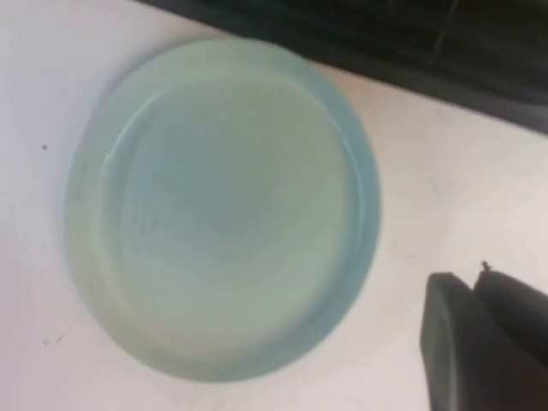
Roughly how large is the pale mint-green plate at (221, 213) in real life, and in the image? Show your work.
True size ≈ 20.1 cm
Edges: (222, 40), (222, 380)
Apparent size = 380 - 40 = 340 px
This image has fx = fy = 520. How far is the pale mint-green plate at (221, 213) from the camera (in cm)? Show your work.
Depth = focal length * true size / apparent size = 520 * 20.1 / 340 = 30.7 cm
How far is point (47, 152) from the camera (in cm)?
35.5
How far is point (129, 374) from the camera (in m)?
0.323
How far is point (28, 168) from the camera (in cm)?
35.9
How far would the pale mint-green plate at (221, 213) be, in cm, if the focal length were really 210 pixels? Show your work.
Depth = focal length * true size / apparent size = 210 * 20.1 / 340 = 12.4 cm
